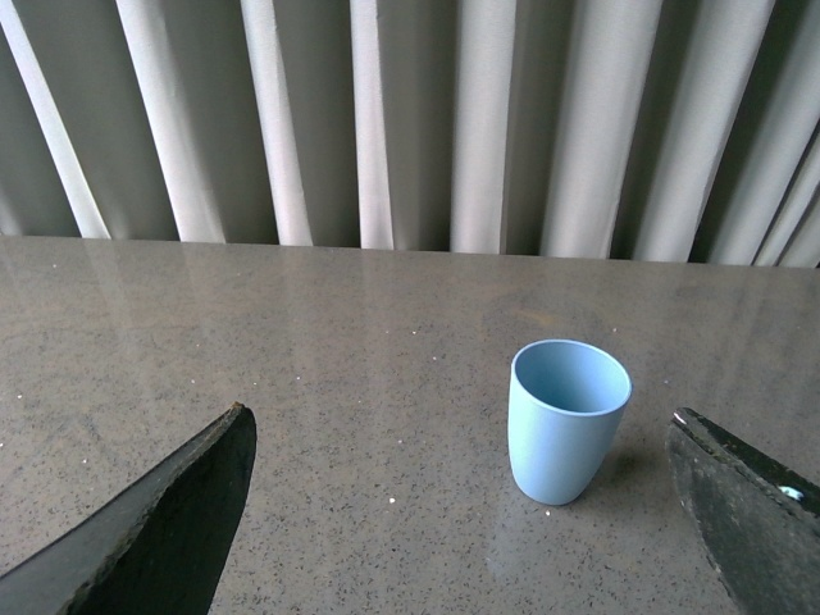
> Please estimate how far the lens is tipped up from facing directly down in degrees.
59°
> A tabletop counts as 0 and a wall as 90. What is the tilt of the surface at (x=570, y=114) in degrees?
85°
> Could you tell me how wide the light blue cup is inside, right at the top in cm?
7.3 centimetres
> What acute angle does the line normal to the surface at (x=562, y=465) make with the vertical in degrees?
81°
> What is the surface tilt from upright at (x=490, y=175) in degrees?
9°
